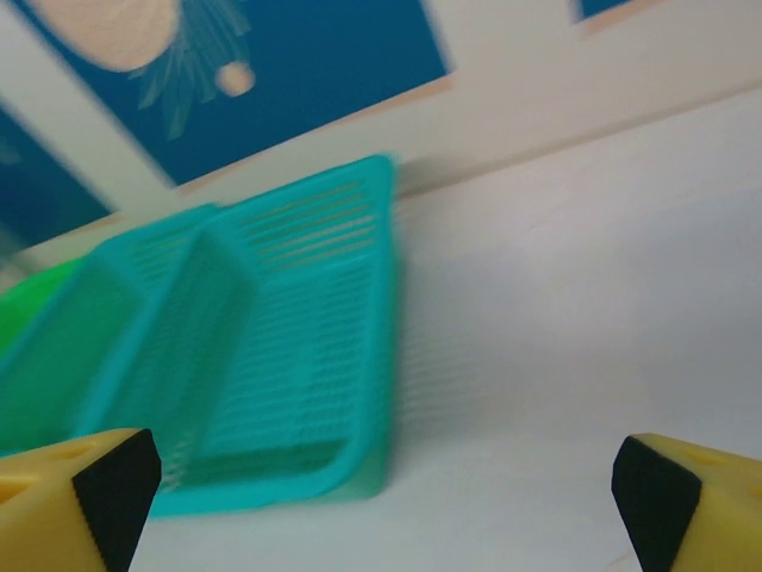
fingers to the teal basket at (255, 366) forward along the tool axis (millimetres):
336
sideways move to the teal basket at (255, 366) (millimetres):
left by 136
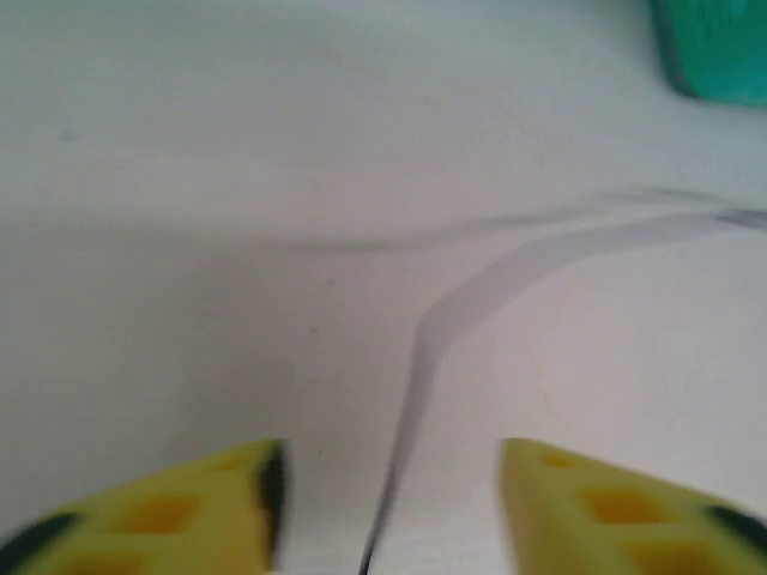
fingers to the teal basket at (712, 41) forward along the tool axis (millimetres):
143
sideways move to the teal basket at (712, 41) (millimetres):
right by 129
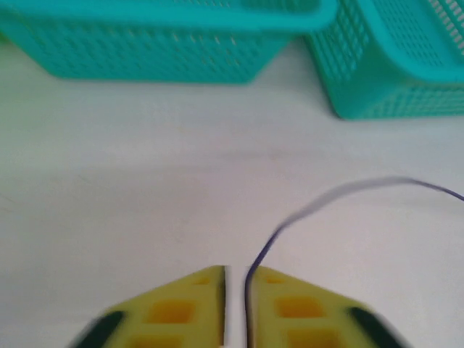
fingers to the teal basket at (388, 57) forward along the tool axis (millimetres):
123
sideways move to the teal basket at (388, 57) (millimetres):
right by 96
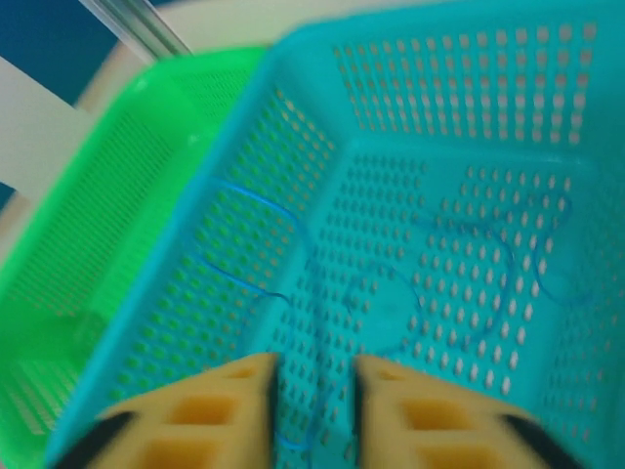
fingers to the teal basket at (404, 197) forward along the tool axis (millimetres):
213
sideways move to the teal basket at (404, 197) (millimetres):
right by 70
